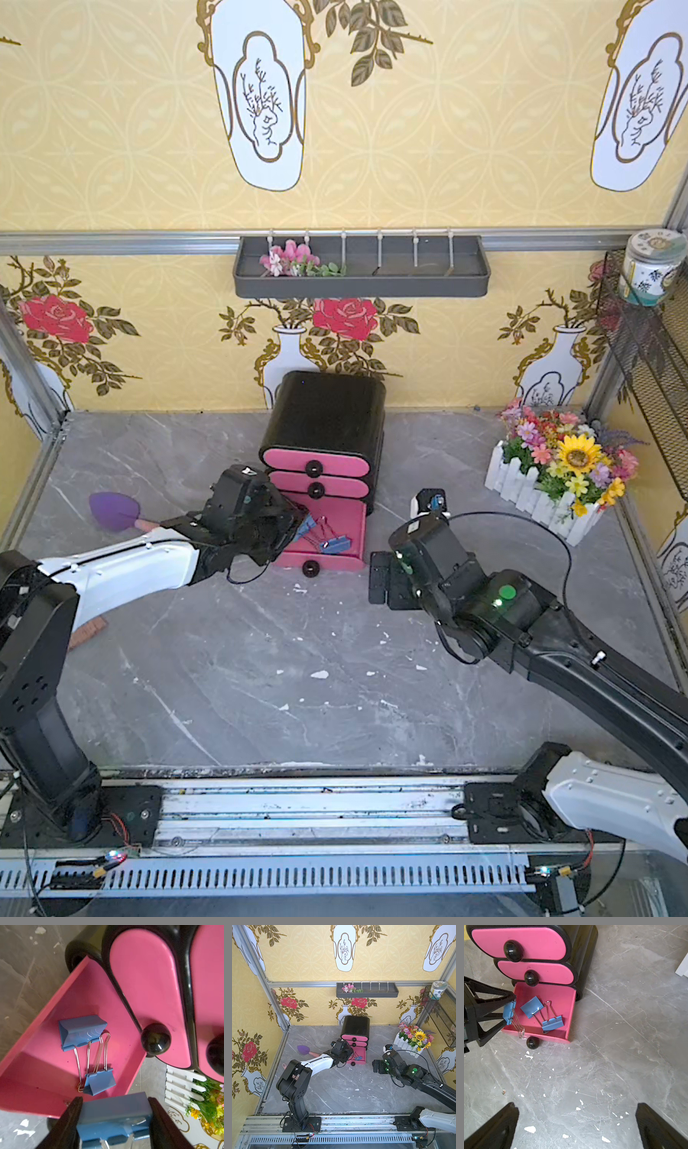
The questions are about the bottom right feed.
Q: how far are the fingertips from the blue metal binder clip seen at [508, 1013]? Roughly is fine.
22 cm

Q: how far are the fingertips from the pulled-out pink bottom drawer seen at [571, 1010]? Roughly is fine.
22 cm

